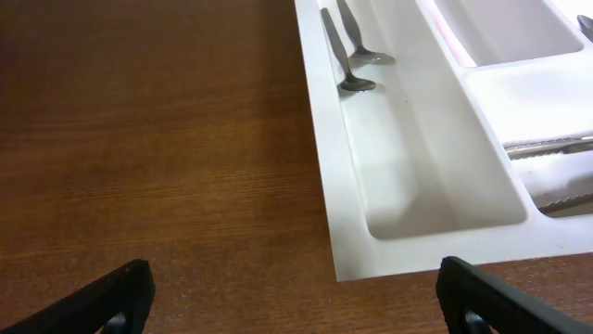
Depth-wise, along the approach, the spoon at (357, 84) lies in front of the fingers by 7.2in.
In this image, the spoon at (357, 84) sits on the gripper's right.
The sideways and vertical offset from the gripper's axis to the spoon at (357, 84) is 1.9in right and 0.9in up.
